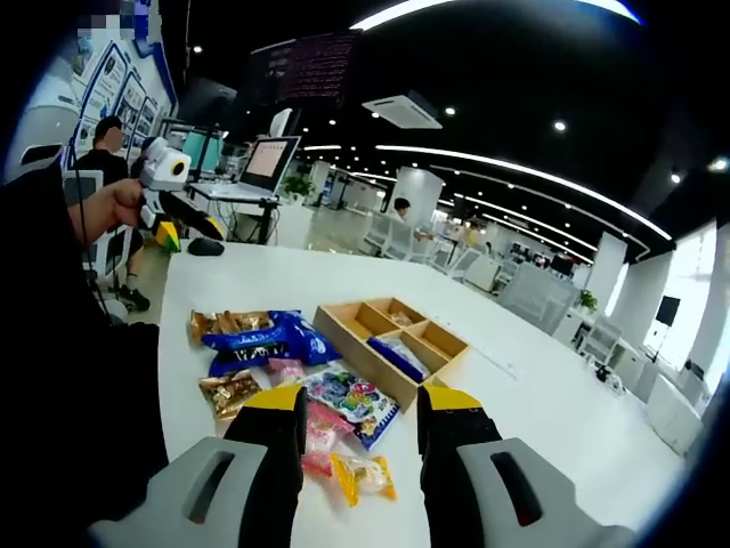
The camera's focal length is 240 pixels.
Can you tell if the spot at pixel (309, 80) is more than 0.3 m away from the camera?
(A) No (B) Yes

(B) Yes

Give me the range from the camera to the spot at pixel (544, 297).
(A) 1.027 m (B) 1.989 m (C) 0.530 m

(A) 1.027 m

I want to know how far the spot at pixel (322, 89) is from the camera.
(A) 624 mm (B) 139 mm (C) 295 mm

(A) 624 mm

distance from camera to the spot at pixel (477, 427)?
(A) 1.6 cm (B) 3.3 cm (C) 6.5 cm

(C) 6.5 cm

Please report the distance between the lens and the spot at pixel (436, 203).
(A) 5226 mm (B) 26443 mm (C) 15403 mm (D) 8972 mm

(A) 5226 mm

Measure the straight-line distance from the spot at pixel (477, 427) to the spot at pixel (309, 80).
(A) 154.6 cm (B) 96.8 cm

(B) 96.8 cm

